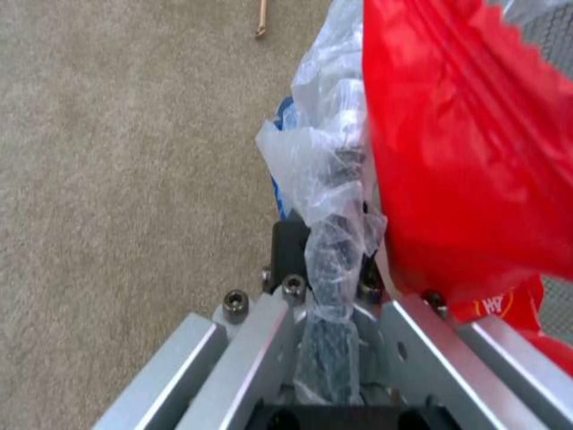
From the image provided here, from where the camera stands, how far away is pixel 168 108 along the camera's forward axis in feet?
1.576

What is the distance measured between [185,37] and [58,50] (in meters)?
0.208

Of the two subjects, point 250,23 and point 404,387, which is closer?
point 404,387

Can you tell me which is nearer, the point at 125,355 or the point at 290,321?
the point at 290,321

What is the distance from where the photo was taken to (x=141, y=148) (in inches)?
17.75

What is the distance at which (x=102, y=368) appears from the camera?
1.156ft

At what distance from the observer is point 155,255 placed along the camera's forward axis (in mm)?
404

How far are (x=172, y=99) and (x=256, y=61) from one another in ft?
0.533

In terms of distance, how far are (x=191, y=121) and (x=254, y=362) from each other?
1.501 ft

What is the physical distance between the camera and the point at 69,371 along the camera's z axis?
346 millimetres

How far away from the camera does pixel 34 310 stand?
1.182 ft

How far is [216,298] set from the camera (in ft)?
1.305

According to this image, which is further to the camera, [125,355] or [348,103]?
[125,355]

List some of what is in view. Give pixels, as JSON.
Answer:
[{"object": "crinkly plastic bag", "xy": [325, 178]}]

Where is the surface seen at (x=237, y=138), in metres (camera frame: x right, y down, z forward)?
(-0.081, -0.097, 0.483)

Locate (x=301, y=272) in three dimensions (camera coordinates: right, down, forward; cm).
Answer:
(0.6, 1.5, 10.9)

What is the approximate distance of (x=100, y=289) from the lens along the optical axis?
1.244ft
